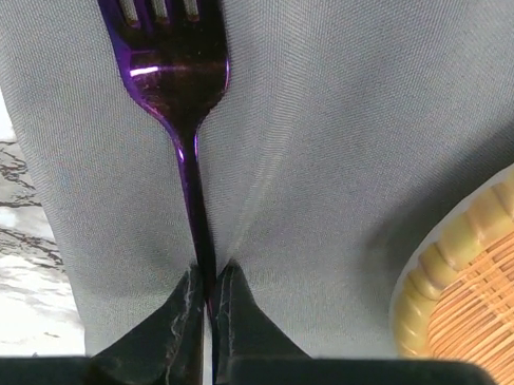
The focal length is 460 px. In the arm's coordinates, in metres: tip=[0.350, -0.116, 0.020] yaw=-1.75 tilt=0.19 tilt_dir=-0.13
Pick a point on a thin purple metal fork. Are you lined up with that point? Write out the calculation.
Thin purple metal fork: pixel (176, 55)
Where the gripper would land: (215, 272)
Offset right in the picture ≈ -0.005 m
Offset up in the picture ≈ 0.074 m
Picture right, in the arm's axes = (cos(yaw), sin(yaw)) = (cos(-1.75), sin(-1.75)) = (-0.178, -0.984)
Picture up, in the arm's axes = (-sin(yaw), cos(yaw)) = (0.984, -0.178)
Move = offset right × picture right + offset up × picture up = -0.005 × (-0.178, -0.984) + 0.074 × (0.984, -0.178) = (0.074, -0.008) m
New position = tip + move = (0.350, -0.116) + (0.074, -0.008) = (0.424, -0.124) m
Length of the move = √(0.074² + (-0.008)²) = 0.074 m
Lined up (within 0.02 m)? 0.074 ≥ 0.02, so no
